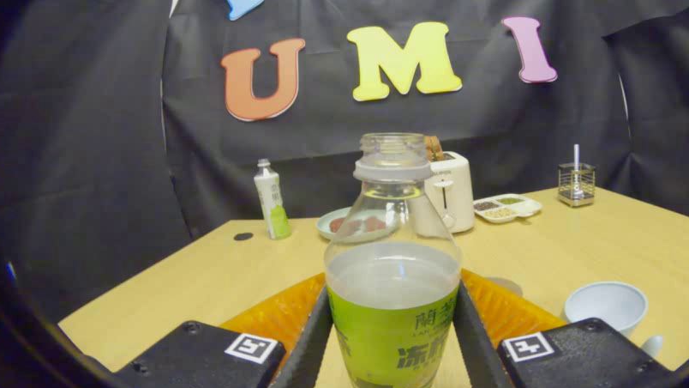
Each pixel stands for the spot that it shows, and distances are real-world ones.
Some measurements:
**Question:** Measure the straight-line distance from the spot at pixel [578, 21] to the spot at pixel [226, 69]. Round it.
**Answer:** Approximately 136 centimeters

**Question:** Which is nearest the camera out of the spot at pixel [515, 146] and the bottle at [392, 277]?
**Answer:** The bottle at [392, 277]

**Question:** Depth reading at the spot at pixel [285, 1]? Round it.
**Answer:** Approximately 74 centimeters

**Question:** how far away is the bottle at [392, 277] from the spot at pixel [558, 80]
Round it.
**Answer:** Approximately 100 centimeters

**Question:** distance from camera to the spot at pixel [310, 46]? Round it.
**Answer:** Approximately 76 centimeters

**Question:** How far off is the spot at pixel [226, 69] from whoever took this picture? Round it.
**Answer:** Approximately 79 centimeters

**Question:** I'd like the distance from the camera to the spot at pixel [558, 80]. Round it.
**Answer:** Approximately 64 centimeters

**Question:** Report the depth value at the spot at pixel [578, 21]. Round it.
**Answer:** Approximately 55 centimeters

